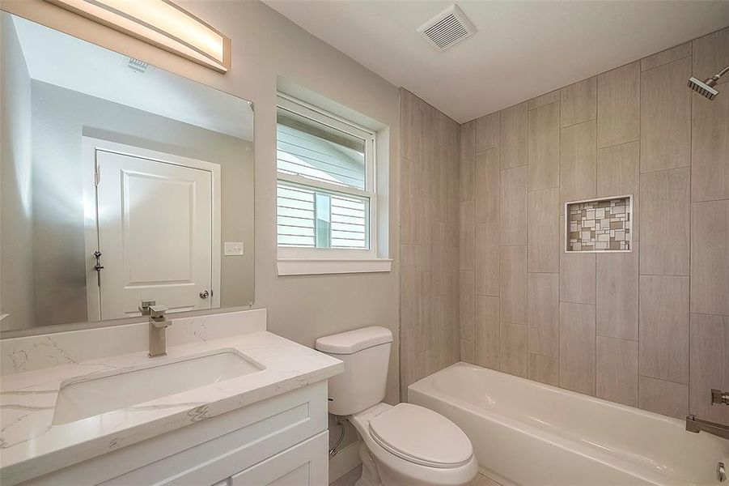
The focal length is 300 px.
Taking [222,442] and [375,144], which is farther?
[375,144]

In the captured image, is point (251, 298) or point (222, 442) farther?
point (251, 298)

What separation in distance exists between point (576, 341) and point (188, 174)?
242 cm

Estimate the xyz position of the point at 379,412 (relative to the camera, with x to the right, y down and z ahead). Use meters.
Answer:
(0.08, 0.89, 1.60)

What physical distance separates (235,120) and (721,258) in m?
2.45

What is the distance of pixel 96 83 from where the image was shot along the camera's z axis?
3.27 feet

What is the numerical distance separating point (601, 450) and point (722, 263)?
47.6 inches

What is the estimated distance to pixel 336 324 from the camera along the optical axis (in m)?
1.69

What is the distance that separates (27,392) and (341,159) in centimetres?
167

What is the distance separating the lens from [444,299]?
2439 millimetres

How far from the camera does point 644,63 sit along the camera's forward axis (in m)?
1.77

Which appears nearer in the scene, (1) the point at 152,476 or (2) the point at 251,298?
(1) the point at 152,476

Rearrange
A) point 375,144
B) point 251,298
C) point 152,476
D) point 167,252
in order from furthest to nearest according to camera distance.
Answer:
point 375,144 → point 251,298 → point 167,252 → point 152,476

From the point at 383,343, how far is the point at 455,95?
1777 mm

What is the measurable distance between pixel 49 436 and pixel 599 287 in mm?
2485

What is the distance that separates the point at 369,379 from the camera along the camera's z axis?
160 centimetres

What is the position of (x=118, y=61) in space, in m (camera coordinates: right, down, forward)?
(-0.84, -0.62, 1.03)

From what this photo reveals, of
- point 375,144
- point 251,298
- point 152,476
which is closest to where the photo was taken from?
point 152,476

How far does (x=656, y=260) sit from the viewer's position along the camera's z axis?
1.73m

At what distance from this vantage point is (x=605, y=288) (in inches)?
74.9

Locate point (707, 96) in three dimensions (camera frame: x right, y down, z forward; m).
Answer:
(1.39, -0.59, 1.23)

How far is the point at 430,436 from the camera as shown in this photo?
1.38 meters

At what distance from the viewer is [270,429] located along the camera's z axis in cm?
84
